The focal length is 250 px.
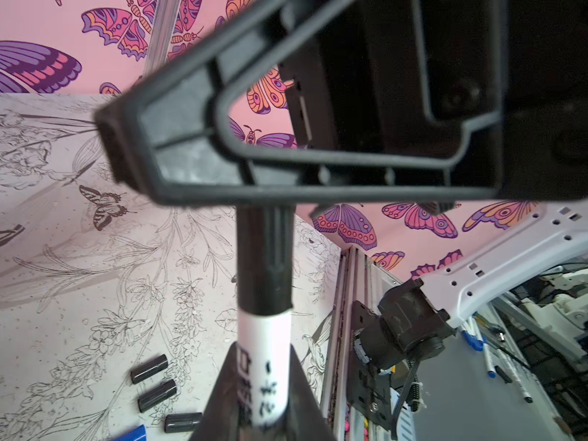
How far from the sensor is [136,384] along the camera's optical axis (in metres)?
0.232

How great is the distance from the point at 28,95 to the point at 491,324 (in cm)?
129.9

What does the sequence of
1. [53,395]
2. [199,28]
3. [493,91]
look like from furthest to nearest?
[199,28]
[53,395]
[493,91]

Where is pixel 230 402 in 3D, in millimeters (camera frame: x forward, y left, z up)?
(60, 16, -42)

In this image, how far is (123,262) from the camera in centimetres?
30.5

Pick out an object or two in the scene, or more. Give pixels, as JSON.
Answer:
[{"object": "black pen cap", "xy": [264, 259]}, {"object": "blue cap", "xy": [132, 437]}]

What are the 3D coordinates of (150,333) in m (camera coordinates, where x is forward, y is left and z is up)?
(0.269, 0.167, -0.122)

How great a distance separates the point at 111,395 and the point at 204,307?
13.3 centimetres

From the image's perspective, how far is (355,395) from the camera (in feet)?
1.233

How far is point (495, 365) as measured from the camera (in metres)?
0.682

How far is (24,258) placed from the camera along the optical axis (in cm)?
23.9

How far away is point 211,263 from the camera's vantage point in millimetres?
392

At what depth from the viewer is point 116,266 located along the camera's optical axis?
11.61 inches

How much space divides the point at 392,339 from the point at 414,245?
0.354 metres

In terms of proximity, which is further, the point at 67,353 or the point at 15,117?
the point at 15,117

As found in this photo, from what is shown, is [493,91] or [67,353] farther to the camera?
[67,353]

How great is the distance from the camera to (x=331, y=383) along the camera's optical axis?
1.233ft

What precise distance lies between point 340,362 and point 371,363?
5.1 centimetres
